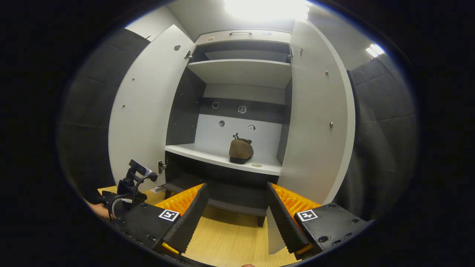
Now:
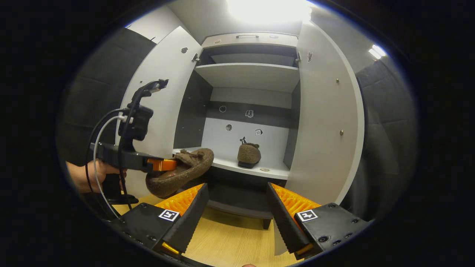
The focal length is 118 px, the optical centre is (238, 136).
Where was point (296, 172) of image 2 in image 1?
[288, 167]
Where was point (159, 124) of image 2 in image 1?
[150, 121]
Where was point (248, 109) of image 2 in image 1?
[240, 105]
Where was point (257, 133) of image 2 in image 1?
[250, 129]
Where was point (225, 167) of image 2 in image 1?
[217, 162]
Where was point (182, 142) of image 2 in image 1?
[175, 139]
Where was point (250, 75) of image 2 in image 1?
[242, 71]
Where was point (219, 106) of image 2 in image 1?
[211, 102]
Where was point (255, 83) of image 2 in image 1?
[247, 79]
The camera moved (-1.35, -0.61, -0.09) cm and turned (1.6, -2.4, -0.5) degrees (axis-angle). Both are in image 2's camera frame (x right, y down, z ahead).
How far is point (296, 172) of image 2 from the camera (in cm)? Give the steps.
Same point in image 1: (288, 167)
Lens distortion: too large to triangulate
Depth by eye ≈ 29.4 cm
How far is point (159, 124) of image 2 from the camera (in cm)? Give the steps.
Same point in image 1: (150, 121)
Lens distortion: too large to triangulate
Depth by eye ≈ 36.0 cm
